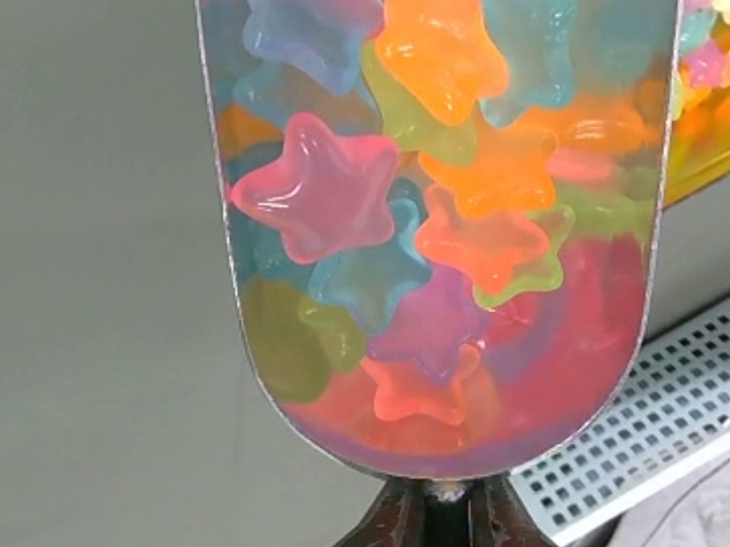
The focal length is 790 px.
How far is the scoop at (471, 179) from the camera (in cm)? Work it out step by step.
Physical size ≈ 6.1 cm
Edge pixels: (222, 179), (662, 179)
Size in the image = 662 - 222 = 440 px
Depth = focal length × physical size / size in the image = 790 × 6.1 / 440 = 11.0 cm
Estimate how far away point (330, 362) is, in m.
0.111
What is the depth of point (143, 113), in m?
0.257
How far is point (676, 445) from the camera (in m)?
0.467
